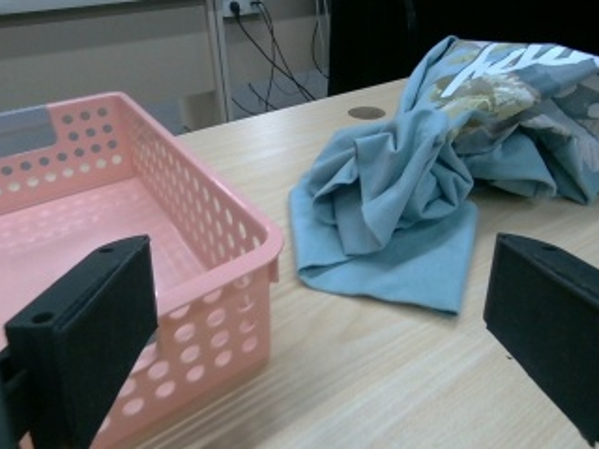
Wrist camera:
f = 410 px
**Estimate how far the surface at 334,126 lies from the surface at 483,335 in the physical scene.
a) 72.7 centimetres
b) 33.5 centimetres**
b

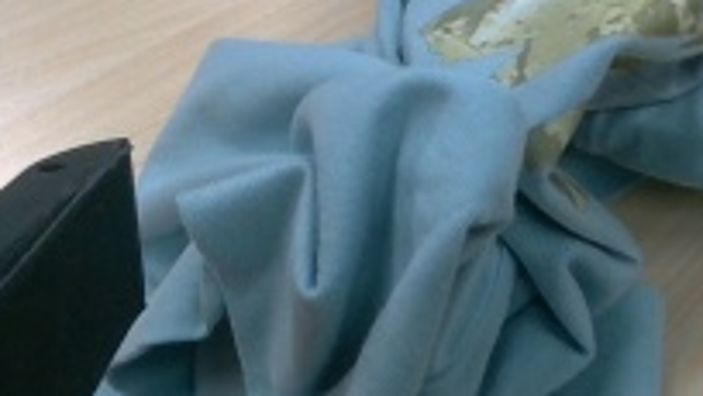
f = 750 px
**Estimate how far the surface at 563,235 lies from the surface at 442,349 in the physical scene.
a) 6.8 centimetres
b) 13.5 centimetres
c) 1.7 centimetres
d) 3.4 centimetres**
d

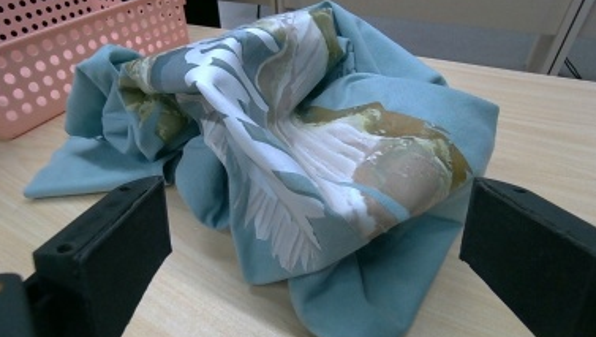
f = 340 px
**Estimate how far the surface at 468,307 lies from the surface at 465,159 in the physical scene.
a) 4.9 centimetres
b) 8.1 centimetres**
b

